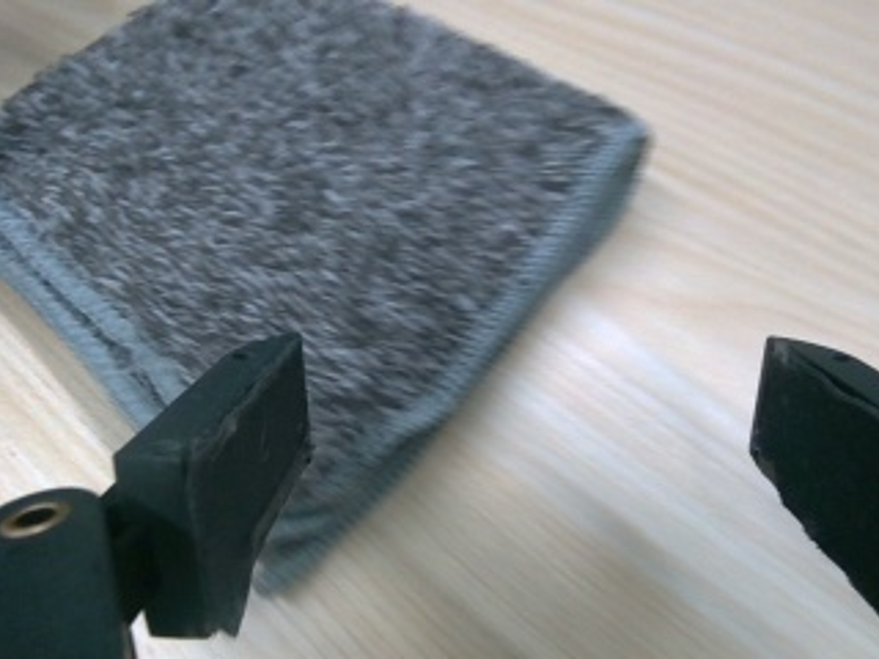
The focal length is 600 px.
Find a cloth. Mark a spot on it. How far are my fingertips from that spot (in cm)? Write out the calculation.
Where the fingertips would meet: pixel (526, 363), depth ≈ 11.2 cm
Cloth: pixel (298, 193), depth ≈ 14.1 cm
Ahead = object depth - fingertip depth = 14.1 - 11.2 = 2.9 cm
Right of the fingertips ≈ -5.2 cm
Down from the fingertips ≈ -3.8 cm
Straight-line distance = sqrt(ahead^2 + right^2 + down^2) = sqrt(2.9^2 + (-5.2)^2 + (-3.8)^2) = 7.1 cm
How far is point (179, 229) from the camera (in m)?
0.136
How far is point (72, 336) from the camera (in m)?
0.128
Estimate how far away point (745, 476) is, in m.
0.131
